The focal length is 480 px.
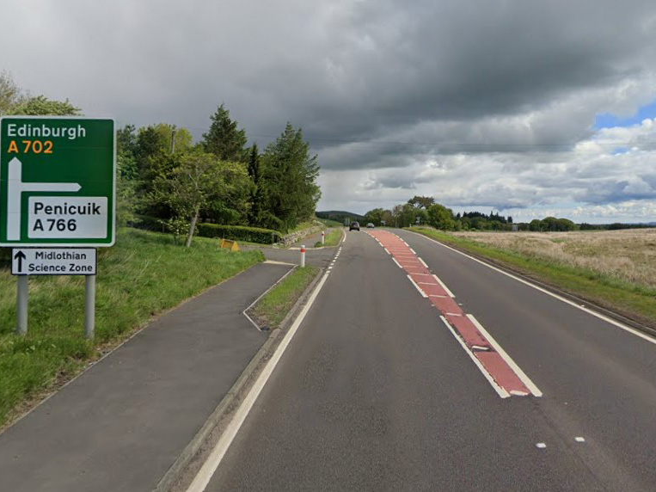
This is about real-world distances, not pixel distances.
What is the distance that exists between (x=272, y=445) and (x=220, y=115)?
5412 cm

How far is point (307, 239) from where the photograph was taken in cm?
4661

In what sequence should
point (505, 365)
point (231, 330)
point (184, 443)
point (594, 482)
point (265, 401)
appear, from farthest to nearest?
point (231, 330), point (505, 365), point (265, 401), point (184, 443), point (594, 482)

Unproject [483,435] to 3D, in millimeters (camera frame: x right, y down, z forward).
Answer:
(1529, 1861, 4663)

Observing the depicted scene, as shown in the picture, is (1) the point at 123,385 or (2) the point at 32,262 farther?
(2) the point at 32,262

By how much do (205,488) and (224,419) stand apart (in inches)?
53.2

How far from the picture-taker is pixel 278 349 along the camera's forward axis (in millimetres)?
7996

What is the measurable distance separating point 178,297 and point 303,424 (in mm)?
7698

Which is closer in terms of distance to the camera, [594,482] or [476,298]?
[594,482]

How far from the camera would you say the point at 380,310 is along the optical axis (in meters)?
11.7

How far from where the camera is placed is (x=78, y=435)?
4.66m

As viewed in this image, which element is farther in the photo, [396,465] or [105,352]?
[105,352]

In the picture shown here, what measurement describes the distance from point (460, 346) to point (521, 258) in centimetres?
1910

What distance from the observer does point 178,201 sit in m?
25.9

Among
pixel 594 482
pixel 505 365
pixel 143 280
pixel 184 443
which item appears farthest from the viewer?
pixel 143 280

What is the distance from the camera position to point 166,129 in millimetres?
77601

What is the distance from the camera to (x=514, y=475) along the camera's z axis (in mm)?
3920

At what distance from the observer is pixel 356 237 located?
47919 mm

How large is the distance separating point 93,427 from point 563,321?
9.14 m

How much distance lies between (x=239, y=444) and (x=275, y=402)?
1078mm

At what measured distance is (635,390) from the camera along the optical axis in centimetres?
591

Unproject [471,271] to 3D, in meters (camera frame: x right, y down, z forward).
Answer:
(6.12, 1.08, 20.25)

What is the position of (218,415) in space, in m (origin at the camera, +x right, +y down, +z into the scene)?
(-1.15, 1.80, 5.17)
